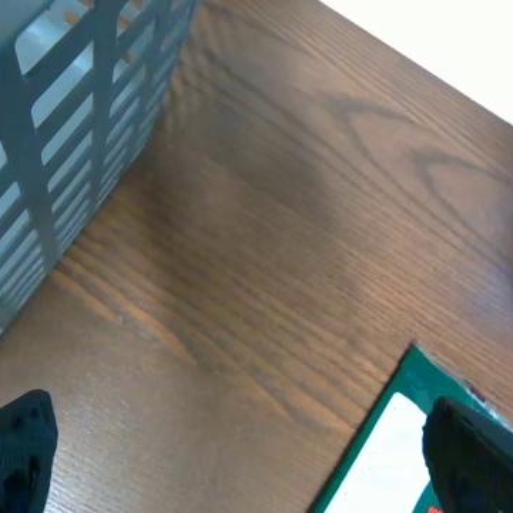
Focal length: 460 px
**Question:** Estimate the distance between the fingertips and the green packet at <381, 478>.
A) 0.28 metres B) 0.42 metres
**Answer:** A

